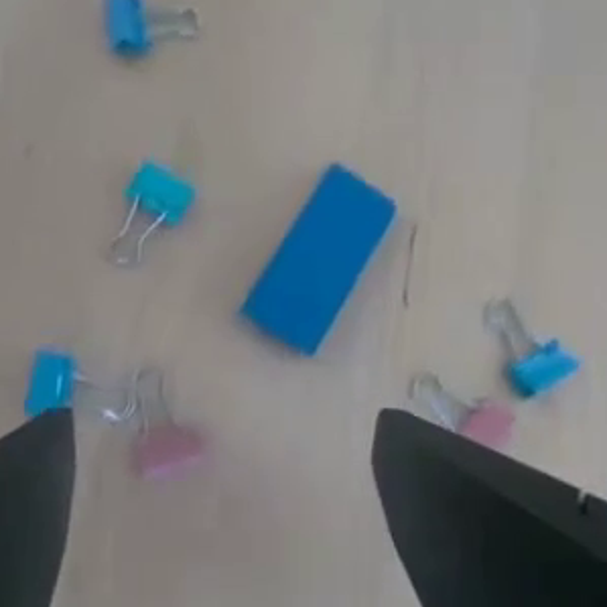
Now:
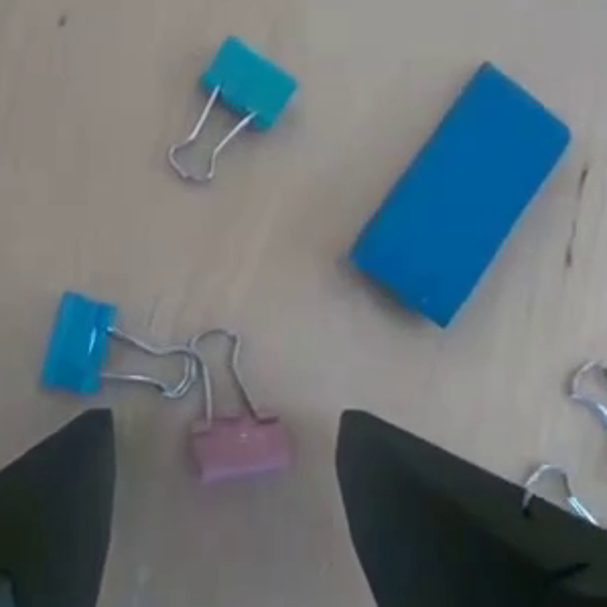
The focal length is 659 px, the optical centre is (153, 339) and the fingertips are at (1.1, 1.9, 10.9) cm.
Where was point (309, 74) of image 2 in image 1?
[207, 180]
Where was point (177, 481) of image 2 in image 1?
[126, 482]
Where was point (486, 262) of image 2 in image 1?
[338, 307]
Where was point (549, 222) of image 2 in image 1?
[390, 273]
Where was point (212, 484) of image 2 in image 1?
[151, 482]
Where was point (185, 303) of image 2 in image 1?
[125, 352]
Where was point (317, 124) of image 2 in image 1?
[214, 216]
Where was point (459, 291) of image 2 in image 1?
[320, 329]
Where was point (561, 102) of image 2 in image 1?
[393, 185]
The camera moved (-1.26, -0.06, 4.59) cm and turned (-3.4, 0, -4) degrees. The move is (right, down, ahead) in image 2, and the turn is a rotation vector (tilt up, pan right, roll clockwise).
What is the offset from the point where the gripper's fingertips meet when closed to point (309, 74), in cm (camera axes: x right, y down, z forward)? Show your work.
Same point in image 1: (207, 180)
Lens distortion: small
Without the rotation = (207, 180) rotated by (3.4, 0, 4) degrees = (220, 142)
Shift in x = 220 − 309 = -89 px
Pixels from centre = 220 − 153 = 67 px
Depth = (focal length × move right − pixels from centre × move ahead) ÷ shift = (659 × (-1.26) − 67 × 4.59) ÷ (-89) = (-830.34 − 307.53) ÷ (-89) = -1137.87 ÷ (-89) = 12.8 cm
Right of the camera = (x − centre x) × depth ÷ focal length = (309 − 153) × 12.8 ÷ 659 = 3.0 cm
Down from the camera = (y − centre y) × depth ÷ focal length = (74 − 339) × 12.8 ÷ 659 = -5.1 cm
Offset = (right, down, depth) − fingertips = (3.0, -5.1, 12.8) − (1.1, 1.9, 10.9) = (1.9, -7.0, 1.9) cm
Between the fingers? no
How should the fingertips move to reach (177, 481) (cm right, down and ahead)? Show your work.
Same point in image 1: (126, 482)
Lens distortion: small
Without the rotation = (126, 482) rotated by (3.4, 0, 4) degrees = (118, 439)
Shift in x = 118 − 177 = -59 px
Pixels from centre = 118 − 153 = -35 px
Depth = (focal length × move right − pixels from centre × move ahead) ÷ shift = (659 × (-1.26) − (-35) × 4.59) ÷ (-59) = (-830.34 − (-160.65)) ÷ (-59) = -669.69 ÷ (-59) = 11.4 cm
Right of the camera = (x − centre x) × depth ÷ focal length = (177 − 153) × 11.4 ÷ 659 = 0.4 cm
Down from the camera = (y − centre y) × depth ÷ focal length = (481 − 339) × 11.4 ÷ 659 = 2.5 cm
Offset = (right, down, depth) − fingertips = (0.4, 2.5, 11.4) − (1.1, 1.9, 10.9) = (-0.7, 0.6, 0.5) cm
Between the fingers? yes
